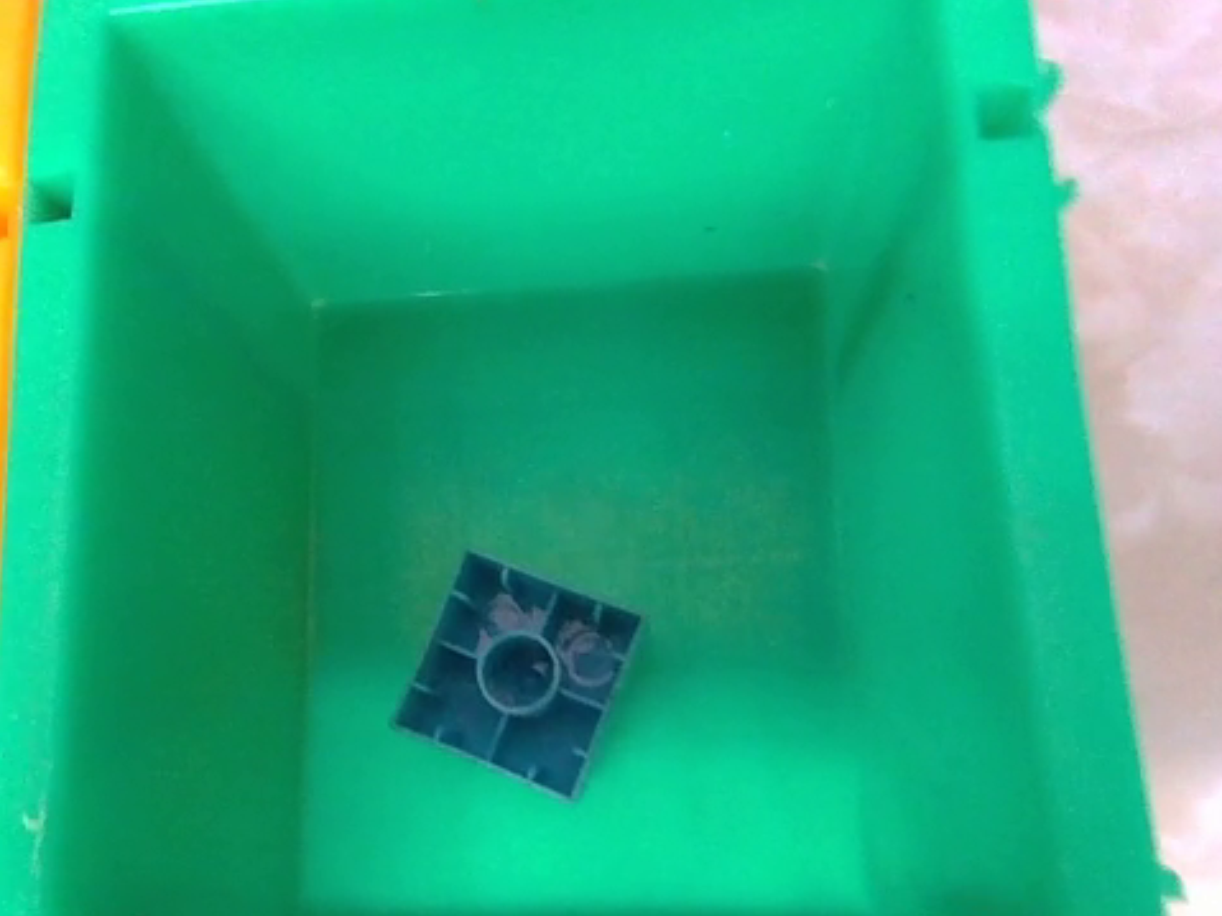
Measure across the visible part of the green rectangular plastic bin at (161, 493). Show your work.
Physical span ≈ 11.9 cm
Edges: (1, 594), (1111, 594)
Apparent span = 1111 - 1 = 1110 px
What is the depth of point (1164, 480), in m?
0.17
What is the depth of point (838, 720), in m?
0.17
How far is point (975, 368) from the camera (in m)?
0.11
